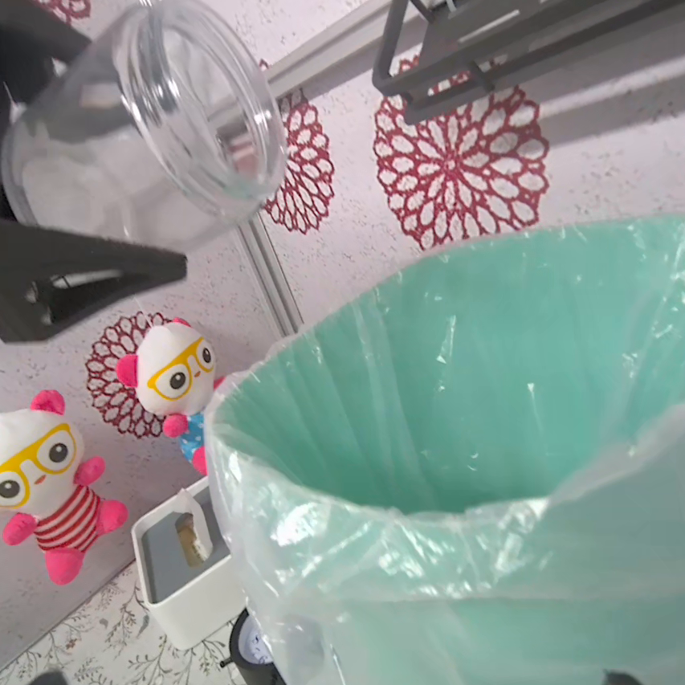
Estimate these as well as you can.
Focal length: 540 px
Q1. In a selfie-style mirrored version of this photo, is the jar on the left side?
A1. no

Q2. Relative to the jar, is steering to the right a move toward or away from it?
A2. away from

